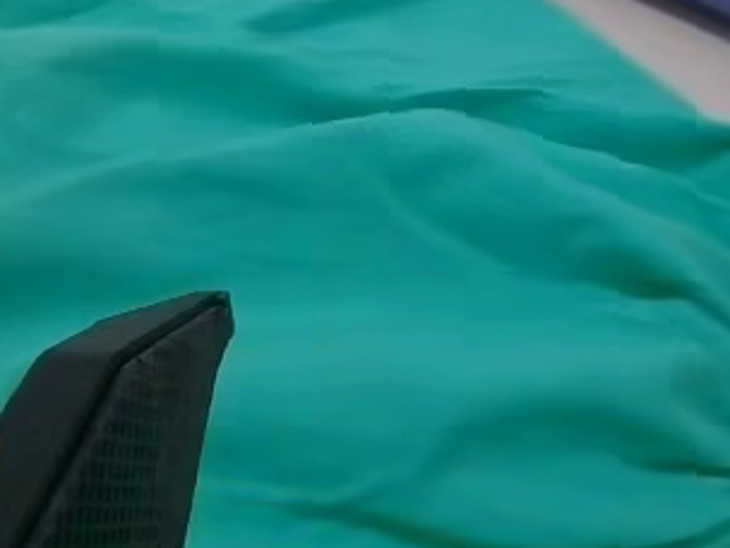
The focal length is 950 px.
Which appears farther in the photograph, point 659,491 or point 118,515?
point 659,491

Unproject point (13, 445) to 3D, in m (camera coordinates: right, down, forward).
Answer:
(-0.026, 0.012, 0.072)

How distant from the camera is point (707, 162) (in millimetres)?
348

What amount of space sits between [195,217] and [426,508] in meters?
0.102

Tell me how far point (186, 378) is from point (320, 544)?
106mm

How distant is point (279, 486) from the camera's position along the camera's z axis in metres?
0.197

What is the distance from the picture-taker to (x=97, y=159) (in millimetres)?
281

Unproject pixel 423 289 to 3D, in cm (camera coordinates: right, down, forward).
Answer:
(1.6, 0.4, 26.0)

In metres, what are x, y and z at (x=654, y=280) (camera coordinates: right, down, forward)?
(0.085, 0.002, 0.274)

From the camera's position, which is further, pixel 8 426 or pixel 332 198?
pixel 332 198

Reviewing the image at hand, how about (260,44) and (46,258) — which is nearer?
(46,258)

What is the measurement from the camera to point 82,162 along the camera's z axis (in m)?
0.278

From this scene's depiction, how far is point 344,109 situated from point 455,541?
17.8cm

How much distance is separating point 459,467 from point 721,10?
1.398 feet

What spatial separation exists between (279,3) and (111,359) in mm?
341

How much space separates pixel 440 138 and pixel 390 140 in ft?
0.051

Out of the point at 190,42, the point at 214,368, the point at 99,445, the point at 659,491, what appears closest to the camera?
the point at 99,445

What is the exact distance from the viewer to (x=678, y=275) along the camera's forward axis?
27.3cm

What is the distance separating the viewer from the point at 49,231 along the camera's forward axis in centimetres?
23.5

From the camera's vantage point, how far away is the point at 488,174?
0.907 ft

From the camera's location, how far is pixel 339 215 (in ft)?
0.879

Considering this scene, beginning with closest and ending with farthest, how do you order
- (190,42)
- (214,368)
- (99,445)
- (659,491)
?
1. (99,445)
2. (214,368)
3. (659,491)
4. (190,42)

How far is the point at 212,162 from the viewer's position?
0.257 metres
